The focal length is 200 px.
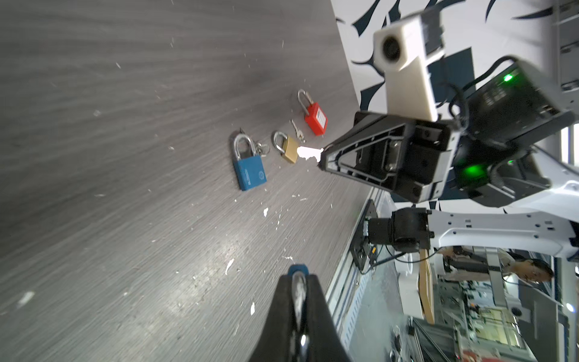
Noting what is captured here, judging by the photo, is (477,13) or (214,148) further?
(477,13)

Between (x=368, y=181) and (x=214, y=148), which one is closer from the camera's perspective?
(x=368, y=181)

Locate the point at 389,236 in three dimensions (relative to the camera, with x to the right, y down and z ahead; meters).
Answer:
(0.217, 0.140, 0.475)

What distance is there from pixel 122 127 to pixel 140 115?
1.8cm

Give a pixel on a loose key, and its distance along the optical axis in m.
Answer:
(296,128), 0.353 m

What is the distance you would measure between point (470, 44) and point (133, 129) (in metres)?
0.73

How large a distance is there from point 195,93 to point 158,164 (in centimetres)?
8.2

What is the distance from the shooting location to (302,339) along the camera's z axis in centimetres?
6.5

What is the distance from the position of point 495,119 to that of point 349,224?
33.0cm

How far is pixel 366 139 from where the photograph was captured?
7.15 inches

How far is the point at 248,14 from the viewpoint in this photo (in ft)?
0.97

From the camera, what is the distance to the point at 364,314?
0.46 meters

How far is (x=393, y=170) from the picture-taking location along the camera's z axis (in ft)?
0.62

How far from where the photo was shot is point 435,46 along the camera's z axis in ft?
0.55

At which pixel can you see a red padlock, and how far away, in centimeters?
[315,119], 37.4 centimeters

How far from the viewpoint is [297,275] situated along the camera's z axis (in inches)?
3.38

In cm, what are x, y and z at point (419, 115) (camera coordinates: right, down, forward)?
(11.4, -5.0, 18.9)

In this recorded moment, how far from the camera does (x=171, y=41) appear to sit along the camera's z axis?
0.20m

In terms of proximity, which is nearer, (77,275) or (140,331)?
(77,275)

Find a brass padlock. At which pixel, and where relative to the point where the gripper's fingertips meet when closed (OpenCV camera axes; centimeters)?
(290,151), offset (-0.9, -8.3, 22.4)
